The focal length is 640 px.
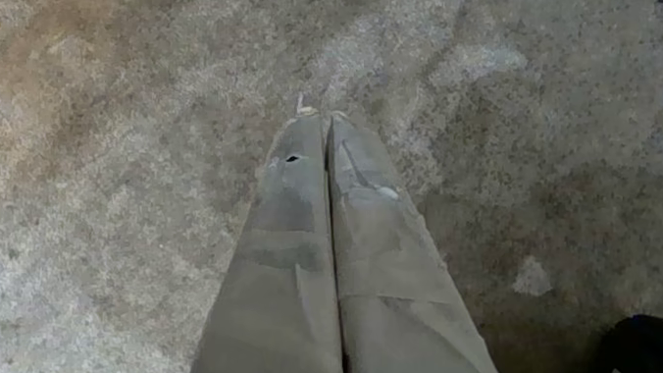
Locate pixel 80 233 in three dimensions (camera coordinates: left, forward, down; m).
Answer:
(0.210, 0.513, 0.039)

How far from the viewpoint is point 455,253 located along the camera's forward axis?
552 millimetres

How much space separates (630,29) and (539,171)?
0.437ft

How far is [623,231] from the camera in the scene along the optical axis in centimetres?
56.5

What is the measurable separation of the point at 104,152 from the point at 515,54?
0.343 meters

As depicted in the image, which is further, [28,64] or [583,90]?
[583,90]

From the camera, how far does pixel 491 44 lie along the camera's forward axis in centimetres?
52.4

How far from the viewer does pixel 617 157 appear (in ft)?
1.814

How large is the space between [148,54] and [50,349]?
10.53 inches

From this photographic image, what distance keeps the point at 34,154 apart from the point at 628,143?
490 millimetres

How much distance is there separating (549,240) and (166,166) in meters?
0.328

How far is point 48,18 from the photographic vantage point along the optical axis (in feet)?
1.574

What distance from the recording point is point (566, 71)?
0.535 m

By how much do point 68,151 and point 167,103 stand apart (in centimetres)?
9.1

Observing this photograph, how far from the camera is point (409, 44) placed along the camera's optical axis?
0.517 metres

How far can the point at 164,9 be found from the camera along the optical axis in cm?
48.9

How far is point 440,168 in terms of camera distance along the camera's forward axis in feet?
1.765

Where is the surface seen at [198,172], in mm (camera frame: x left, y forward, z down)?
(110, 515, -12)

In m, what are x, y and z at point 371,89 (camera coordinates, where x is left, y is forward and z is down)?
(-0.030, 0.520, -0.078)
